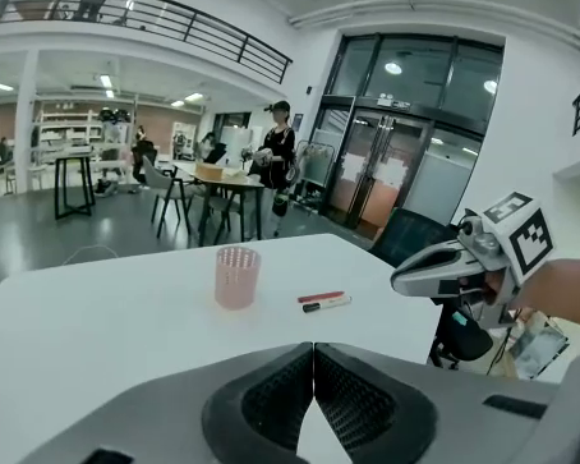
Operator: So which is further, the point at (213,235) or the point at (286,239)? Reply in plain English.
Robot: The farther one is the point at (213,235).
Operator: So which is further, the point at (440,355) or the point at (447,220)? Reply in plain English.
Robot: The farther one is the point at (447,220).
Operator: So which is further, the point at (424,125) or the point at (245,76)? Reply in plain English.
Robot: The farther one is the point at (245,76).
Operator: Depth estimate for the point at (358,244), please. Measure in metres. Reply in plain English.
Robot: Looks like 3.20 metres.
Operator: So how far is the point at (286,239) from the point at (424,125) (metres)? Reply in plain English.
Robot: 3.74 metres
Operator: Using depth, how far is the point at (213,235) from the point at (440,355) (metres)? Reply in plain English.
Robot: My estimate is 2.40 metres.
